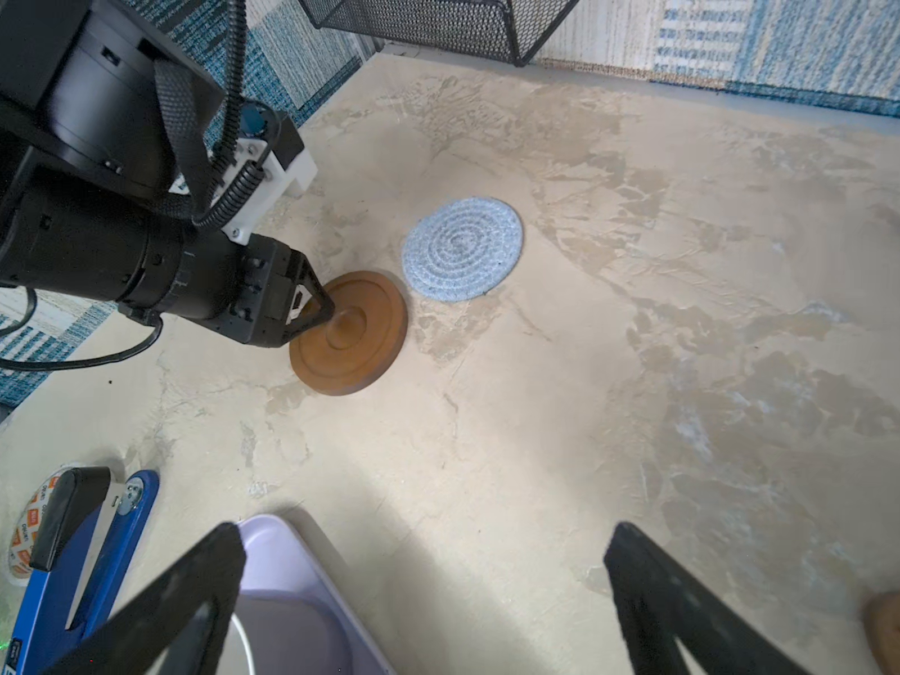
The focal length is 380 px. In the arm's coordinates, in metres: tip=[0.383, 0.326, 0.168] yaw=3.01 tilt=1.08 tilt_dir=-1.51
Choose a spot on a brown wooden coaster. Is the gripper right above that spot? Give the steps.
Brown wooden coaster: at (339, 357)
Where the gripper would land: (509, 575)
Error right in the image ≈ -0.118 m
Error up in the image ≈ 0.146 m
Image right, in the arm's axes = (cos(yaw), sin(yaw)) = (cos(3.01), sin(3.01)) = (-0.991, 0.131)
Image up, in the arm's axes = (-sin(yaw), cos(yaw)) = (-0.131, -0.991)
Move = error right × image right + error up × image up = -0.118 × (-0.991, 0.131) + 0.146 × (-0.131, -0.991) = (0.098, -0.160) m
Goal = tip + move = (0.383, 0.326) + (0.098, -0.160) = (0.481, 0.166) m
Distance to move = √(0.098² + (-0.160)²) = 0.188 m
Lined up (within 0.02 m)? 0.188 ≥ 0.02, so no
